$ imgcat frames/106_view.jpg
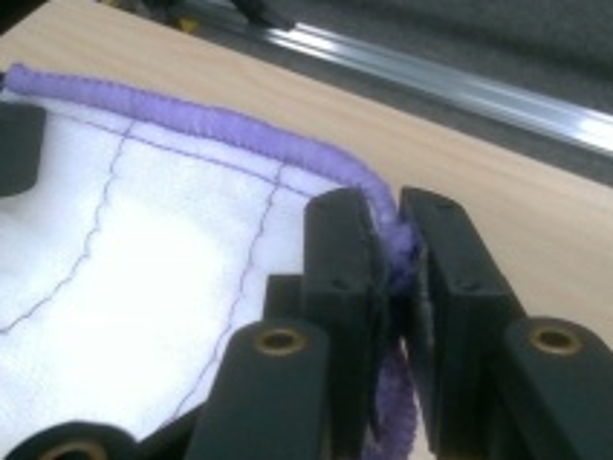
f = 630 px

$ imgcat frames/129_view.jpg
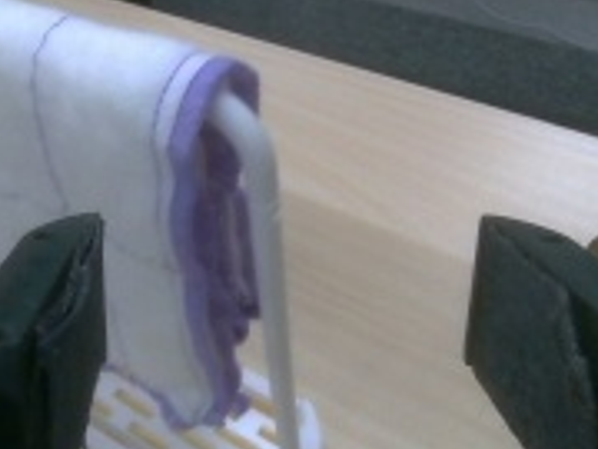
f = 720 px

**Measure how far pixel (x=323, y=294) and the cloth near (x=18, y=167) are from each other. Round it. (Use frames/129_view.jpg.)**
That's roughly 19cm.

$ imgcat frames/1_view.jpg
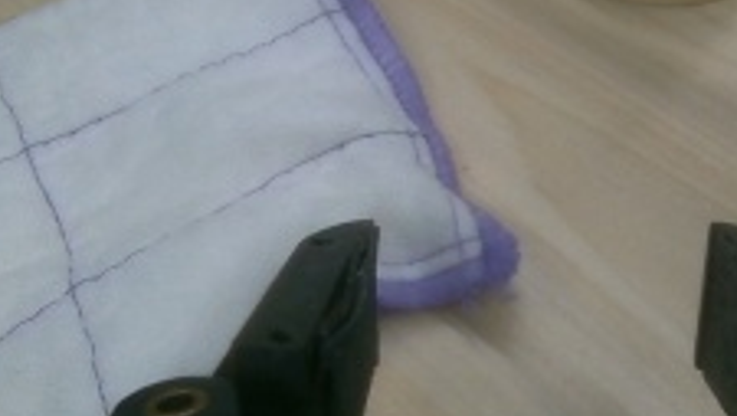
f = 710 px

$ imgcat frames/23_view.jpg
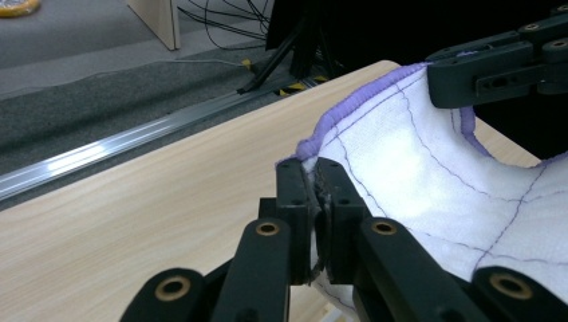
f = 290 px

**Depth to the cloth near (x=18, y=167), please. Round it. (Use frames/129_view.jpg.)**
It's 19cm away.

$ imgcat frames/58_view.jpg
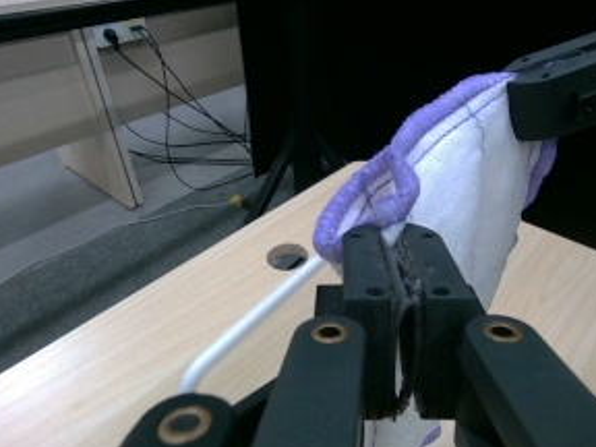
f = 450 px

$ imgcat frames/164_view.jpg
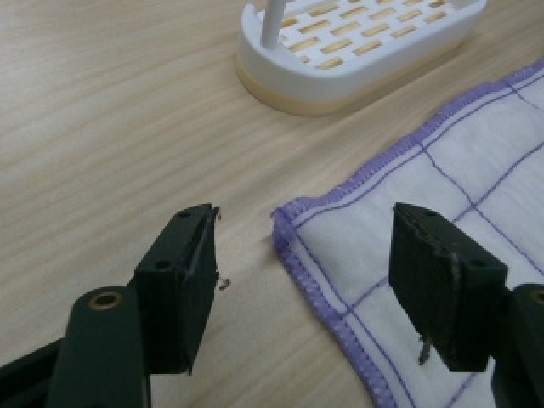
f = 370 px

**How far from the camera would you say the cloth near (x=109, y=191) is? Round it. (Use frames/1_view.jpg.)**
The depth is 19cm.

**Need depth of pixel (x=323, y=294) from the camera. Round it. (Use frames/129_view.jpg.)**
That's 35cm.

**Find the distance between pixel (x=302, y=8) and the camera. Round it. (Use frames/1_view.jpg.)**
Around 20cm.

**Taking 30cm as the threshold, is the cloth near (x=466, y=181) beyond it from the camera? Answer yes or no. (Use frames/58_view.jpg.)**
no

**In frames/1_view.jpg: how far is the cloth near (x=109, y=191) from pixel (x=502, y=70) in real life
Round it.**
Roughly 10cm.

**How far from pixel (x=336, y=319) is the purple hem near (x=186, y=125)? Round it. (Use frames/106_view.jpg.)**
Roughly 6cm.

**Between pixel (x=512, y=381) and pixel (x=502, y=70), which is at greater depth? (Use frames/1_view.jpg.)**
Pixel (x=502, y=70), I'd say.

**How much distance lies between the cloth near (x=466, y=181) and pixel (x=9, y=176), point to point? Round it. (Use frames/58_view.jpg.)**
The distance is about 226cm.

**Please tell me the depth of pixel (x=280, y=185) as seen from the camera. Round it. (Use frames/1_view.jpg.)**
Roughly 18cm.

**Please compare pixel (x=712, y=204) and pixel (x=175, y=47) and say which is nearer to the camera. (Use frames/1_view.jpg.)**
Pixel (x=712, y=204) is nearer the lens.

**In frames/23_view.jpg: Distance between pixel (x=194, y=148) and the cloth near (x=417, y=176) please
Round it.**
25cm or so.

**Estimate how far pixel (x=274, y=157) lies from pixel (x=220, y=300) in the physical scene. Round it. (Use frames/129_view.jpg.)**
6cm

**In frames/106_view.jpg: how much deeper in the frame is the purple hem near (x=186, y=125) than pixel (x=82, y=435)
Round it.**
Looks like 6cm.

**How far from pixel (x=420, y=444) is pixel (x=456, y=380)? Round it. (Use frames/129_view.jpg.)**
Best guess: 3cm.

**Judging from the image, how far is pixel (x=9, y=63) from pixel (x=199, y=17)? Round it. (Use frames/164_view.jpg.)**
10cm or so.

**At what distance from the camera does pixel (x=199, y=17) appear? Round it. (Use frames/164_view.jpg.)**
The camera is 21cm from pixel (x=199, y=17).

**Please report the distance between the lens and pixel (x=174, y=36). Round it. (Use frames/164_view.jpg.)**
Approximately 20cm.

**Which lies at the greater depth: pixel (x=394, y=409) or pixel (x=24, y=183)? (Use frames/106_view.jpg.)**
Pixel (x=24, y=183) is further.

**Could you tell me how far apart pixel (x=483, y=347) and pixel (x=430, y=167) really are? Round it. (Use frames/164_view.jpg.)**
12cm

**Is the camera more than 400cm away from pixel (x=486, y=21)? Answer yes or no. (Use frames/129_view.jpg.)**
no

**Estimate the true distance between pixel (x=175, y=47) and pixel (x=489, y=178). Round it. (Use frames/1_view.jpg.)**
The distance is about 10cm.

